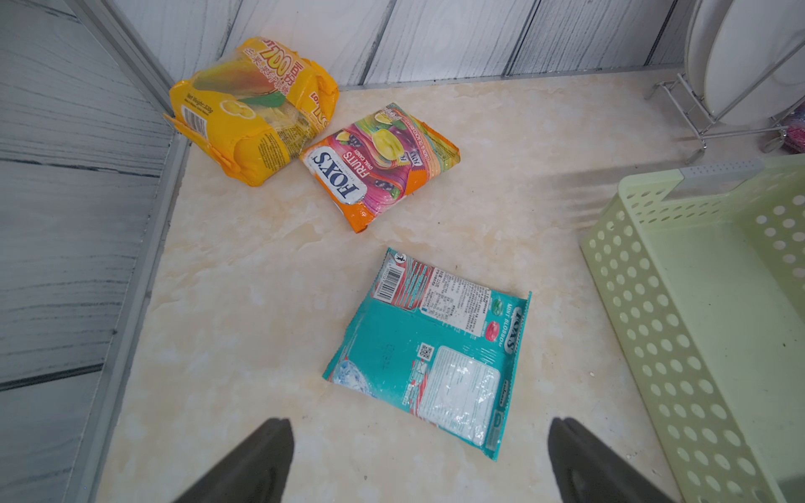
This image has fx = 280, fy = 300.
Prompt: Determine which is closer to the fingertips between the teal packet at x=429, y=350 and the pale green basket at x=697, y=264.
Response: the teal packet

Prompt: How close are the fingertips to the puffy yellow bag at x=255, y=105, distance-wise, in inches?
Response: around 14 in

